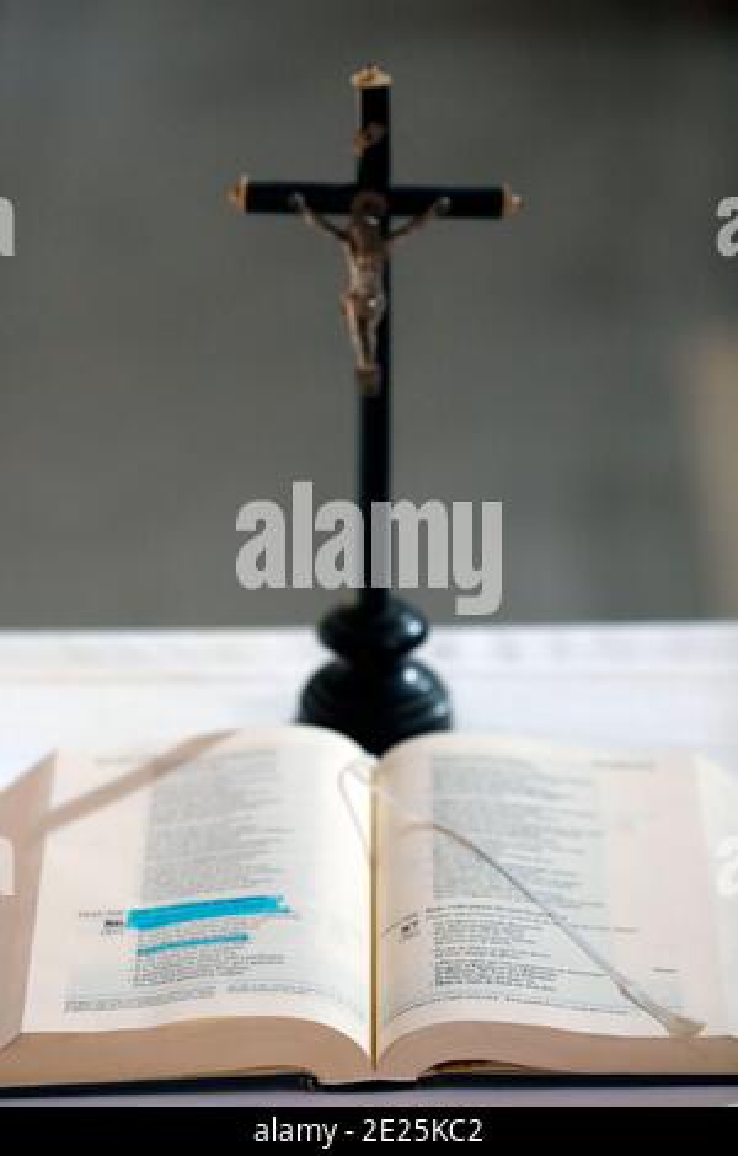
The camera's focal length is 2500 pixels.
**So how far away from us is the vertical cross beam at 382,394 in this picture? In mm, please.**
Roughly 1305 mm

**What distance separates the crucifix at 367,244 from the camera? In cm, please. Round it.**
Roughly 127 cm

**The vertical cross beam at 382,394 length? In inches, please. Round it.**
Roughly 11 in

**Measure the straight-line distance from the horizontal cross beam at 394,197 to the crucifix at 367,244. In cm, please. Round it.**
Roughly 3 cm

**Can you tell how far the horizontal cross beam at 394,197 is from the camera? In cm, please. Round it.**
Roughly 127 cm

